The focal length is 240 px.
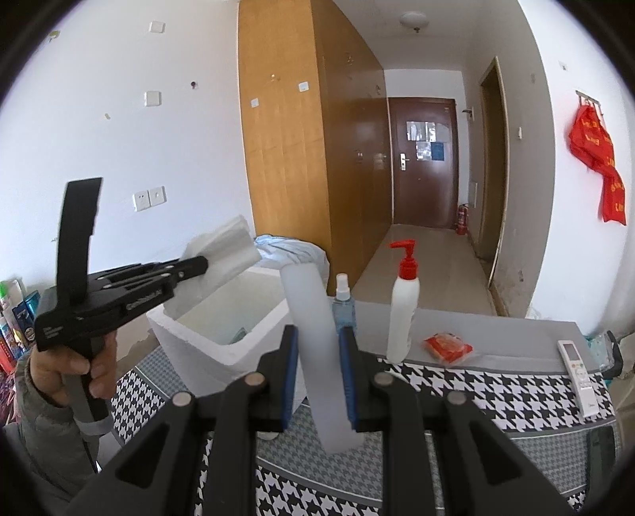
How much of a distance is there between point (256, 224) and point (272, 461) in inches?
63.39

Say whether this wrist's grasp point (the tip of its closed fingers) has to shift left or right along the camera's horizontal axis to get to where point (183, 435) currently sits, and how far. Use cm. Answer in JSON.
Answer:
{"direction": "left", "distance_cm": 4.0}

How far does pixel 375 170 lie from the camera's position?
7.920 feet

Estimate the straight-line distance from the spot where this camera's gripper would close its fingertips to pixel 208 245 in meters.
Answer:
0.157

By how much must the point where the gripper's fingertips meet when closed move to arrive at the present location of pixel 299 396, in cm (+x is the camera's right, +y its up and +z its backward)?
(-2.7, -13.9, -17.7)

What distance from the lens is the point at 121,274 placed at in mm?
171

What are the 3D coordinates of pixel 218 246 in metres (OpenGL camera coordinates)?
(-0.098, 0.023, -0.228)

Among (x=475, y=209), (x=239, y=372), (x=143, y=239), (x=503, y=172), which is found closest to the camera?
(x=239, y=372)

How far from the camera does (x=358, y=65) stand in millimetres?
1625

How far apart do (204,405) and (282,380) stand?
0.099ft

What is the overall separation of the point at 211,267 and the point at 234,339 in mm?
176

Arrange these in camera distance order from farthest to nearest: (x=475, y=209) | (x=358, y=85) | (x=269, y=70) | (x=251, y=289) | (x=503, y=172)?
(x=475, y=209)
(x=503, y=172)
(x=358, y=85)
(x=269, y=70)
(x=251, y=289)

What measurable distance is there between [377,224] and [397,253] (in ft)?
1.299

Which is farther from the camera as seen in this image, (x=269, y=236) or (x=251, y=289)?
(x=269, y=236)

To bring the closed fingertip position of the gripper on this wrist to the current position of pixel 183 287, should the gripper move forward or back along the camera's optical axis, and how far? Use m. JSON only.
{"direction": "forward", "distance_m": 0.086}

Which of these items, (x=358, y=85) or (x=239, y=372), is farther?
(x=358, y=85)

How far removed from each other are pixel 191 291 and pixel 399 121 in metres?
3.804

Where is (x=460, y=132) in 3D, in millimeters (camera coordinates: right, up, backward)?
(2062, 1990, -2661)

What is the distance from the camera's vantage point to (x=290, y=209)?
4.985ft

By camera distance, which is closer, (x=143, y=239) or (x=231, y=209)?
(x=143, y=239)

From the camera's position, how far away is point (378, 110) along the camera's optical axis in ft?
7.789

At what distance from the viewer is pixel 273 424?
0.066 meters

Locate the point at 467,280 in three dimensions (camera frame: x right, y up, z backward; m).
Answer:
(1.406, -0.097, -1.979)

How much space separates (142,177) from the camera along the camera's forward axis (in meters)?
0.868

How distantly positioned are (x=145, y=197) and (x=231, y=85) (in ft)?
3.135

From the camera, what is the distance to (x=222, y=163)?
1313mm

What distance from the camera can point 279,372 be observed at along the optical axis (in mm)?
84
